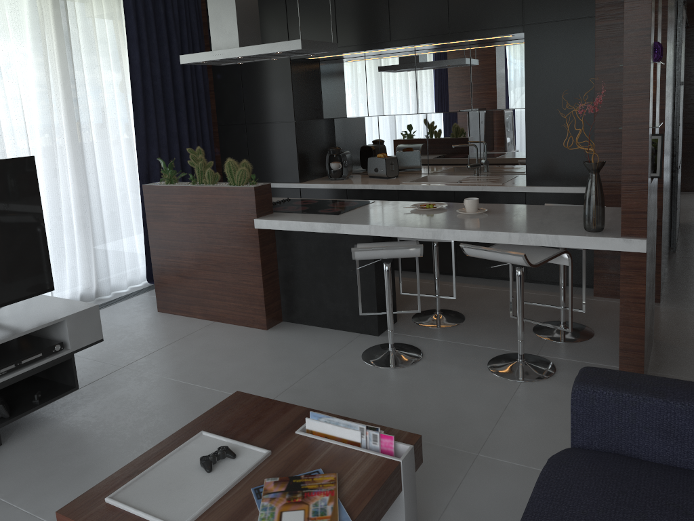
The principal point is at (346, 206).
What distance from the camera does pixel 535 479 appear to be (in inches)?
89.4

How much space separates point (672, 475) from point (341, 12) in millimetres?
4148

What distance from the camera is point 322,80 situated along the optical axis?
5740 mm

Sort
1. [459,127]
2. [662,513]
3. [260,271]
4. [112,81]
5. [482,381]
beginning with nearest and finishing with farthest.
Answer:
[662,513]
[482,381]
[260,271]
[112,81]
[459,127]

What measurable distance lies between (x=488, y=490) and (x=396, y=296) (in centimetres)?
231

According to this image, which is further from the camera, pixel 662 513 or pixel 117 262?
pixel 117 262

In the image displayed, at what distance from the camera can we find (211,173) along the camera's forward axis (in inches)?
159

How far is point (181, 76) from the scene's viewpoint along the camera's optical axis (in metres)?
5.48

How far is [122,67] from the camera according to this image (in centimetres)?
497

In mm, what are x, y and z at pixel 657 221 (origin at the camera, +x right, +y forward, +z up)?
(2044, 3938, -95)

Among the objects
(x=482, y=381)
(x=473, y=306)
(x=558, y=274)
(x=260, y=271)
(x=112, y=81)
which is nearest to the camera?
(x=482, y=381)

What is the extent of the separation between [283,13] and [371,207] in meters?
2.26

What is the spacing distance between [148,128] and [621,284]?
158 inches

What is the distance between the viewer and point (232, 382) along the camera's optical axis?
325 cm

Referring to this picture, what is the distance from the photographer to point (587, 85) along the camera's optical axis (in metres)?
4.13

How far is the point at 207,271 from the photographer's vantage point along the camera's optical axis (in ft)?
13.7

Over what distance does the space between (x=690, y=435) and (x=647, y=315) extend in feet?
3.99

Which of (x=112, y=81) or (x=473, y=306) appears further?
(x=112, y=81)

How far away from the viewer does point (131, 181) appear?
16.9ft

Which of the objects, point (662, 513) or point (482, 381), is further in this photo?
point (482, 381)

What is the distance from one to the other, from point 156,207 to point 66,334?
4.83ft

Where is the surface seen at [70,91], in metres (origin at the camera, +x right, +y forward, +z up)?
(-2.12, 4.60, 0.88)

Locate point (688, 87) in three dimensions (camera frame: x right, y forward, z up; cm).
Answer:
(446, 781, 156)
